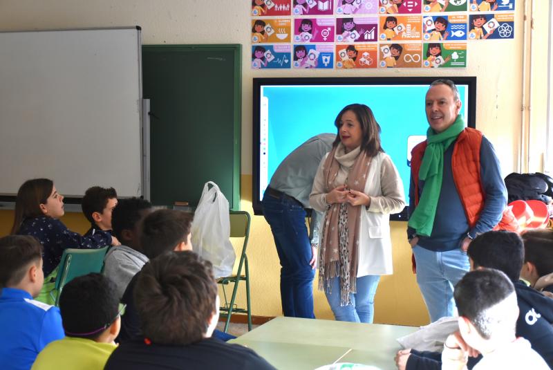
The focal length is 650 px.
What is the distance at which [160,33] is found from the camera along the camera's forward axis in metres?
4.68

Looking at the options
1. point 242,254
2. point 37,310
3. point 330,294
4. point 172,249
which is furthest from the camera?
point 242,254

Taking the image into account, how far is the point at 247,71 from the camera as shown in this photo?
180 inches

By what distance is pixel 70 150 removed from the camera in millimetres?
4699

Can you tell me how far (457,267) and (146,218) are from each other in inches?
51.7

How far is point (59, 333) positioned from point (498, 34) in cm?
345

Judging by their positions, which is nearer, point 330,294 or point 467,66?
point 330,294

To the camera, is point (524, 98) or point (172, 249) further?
point (524, 98)

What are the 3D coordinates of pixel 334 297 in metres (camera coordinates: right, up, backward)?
(0.28, -0.53, -3.06)

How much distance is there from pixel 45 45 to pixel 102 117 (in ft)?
2.22

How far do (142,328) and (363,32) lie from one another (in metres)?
3.49

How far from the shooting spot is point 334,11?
4.43m

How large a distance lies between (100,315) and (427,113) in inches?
71.2

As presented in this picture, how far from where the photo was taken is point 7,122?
4.77 meters

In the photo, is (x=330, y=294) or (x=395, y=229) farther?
(x=395, y=229)

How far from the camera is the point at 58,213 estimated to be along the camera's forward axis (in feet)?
11.4

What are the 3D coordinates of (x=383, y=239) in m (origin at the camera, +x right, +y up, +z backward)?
(0.51, -0.26, -3.07)

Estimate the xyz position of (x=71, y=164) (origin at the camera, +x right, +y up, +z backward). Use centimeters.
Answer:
(-149, 15, -470)

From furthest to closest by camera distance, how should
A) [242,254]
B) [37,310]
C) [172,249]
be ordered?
[242,254] → [172,249] → [37,310]

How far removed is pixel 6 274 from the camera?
6.96 ft

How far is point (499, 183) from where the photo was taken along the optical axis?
2.70 meters

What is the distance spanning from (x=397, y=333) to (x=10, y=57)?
12.4ft

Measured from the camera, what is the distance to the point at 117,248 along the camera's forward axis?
104 inches
